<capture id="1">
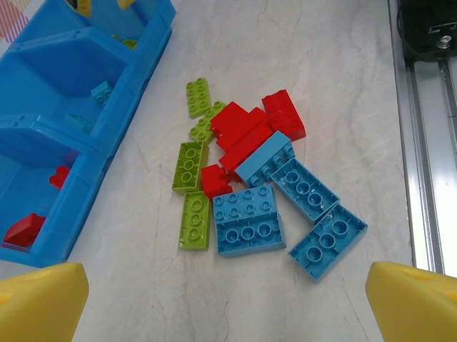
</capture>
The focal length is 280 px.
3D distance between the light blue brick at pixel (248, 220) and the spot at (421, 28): 292mm
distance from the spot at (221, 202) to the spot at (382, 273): 210mm
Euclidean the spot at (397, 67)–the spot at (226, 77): 218mm
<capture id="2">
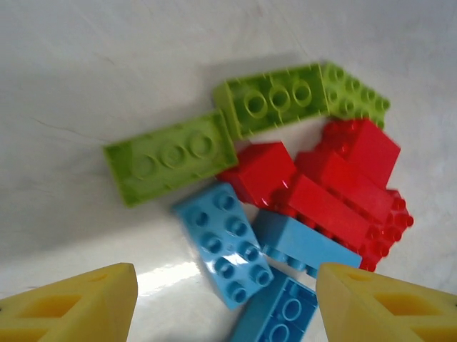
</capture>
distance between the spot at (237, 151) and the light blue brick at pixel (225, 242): 54mm
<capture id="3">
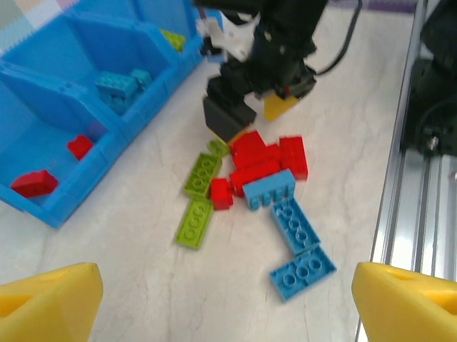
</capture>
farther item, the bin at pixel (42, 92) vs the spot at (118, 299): the bin at pixel (42, 92)
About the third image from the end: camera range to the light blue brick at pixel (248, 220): 274mm
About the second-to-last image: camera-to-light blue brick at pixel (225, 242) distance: 148mm
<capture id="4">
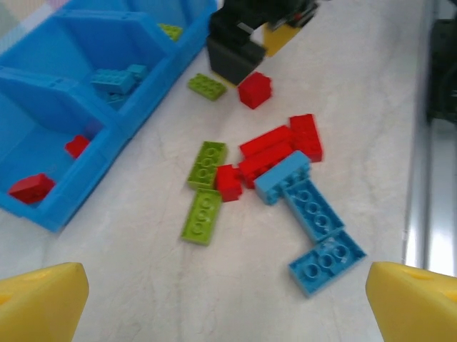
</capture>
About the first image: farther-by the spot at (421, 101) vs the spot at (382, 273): 206mm
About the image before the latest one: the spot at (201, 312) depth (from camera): 303mm
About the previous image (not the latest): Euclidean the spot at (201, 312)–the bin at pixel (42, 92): 363mm
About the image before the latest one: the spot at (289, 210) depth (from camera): 334mm
